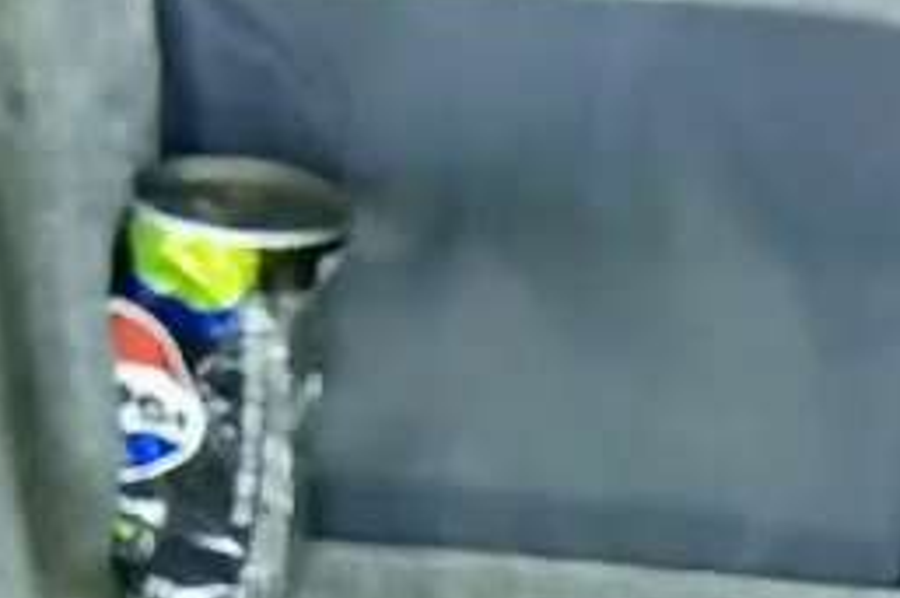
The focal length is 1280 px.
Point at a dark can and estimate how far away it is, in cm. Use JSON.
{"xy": [232, 243], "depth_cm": 26.3}
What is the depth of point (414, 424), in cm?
33.7
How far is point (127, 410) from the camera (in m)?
0.299
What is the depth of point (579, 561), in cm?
35.0
